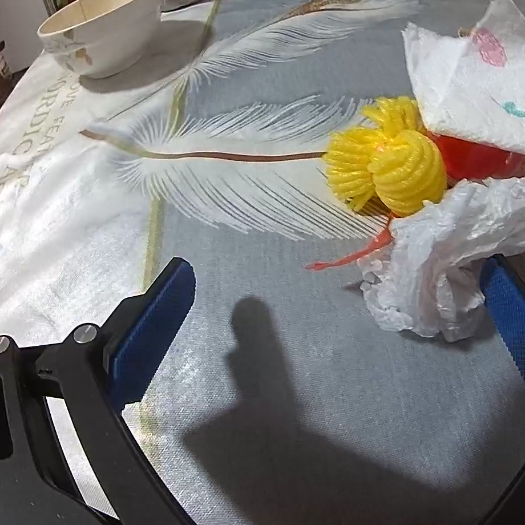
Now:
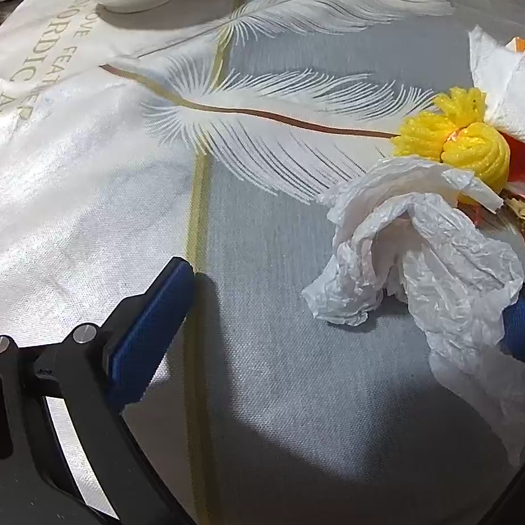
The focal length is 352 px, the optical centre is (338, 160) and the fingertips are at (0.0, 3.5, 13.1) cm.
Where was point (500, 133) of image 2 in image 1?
[434, 137]
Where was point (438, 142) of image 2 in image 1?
[365, 155]
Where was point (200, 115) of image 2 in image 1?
[158, 164]
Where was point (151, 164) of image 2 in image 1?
[116, 213]
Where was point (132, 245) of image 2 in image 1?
[102, 282]
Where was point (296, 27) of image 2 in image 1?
[248, 62]
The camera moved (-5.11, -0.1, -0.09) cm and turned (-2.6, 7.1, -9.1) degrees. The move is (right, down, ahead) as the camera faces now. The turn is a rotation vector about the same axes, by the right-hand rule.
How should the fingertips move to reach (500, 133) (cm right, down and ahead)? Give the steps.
Same point in image 1: (434, 137)
Lens distortion: too large to triangulate
Depth: about 14.1 cm
Right of the camera: about 7.0 cm
Down from the camera: about -1.2 cm
Offset = (right, down, depth) - fingertips = (7.0, -1.2, 14.1) - (0.0, 3.5, 13.1) = (7.0, -4.7, 1.0) cm
Would the fingertips close on that exact spot? no
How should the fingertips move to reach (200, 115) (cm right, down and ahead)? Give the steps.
Same point in image 1: (158, 164)
Lens distortion: too large to triangulate
Depth: about 16.2 cm
Right of the camera: about -6.8 cm
Down from the camera: about -2.2 cm
Offset = (right, down, depth) - fingertips = (-6.8, -2.2, 16.2) - (0.0, 3.5, 13.1) = (-6.8, -5.7, 3.1) cm
Would the fingertips close on that exact spot? no
